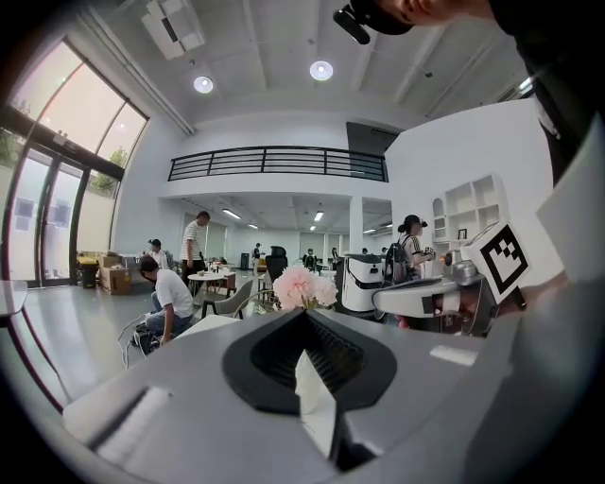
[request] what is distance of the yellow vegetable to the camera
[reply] This photo doesn't show any yellow vegetable.
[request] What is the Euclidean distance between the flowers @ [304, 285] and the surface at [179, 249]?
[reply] around 5.74 meters
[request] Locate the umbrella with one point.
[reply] This photo doesn't show any umbrella.
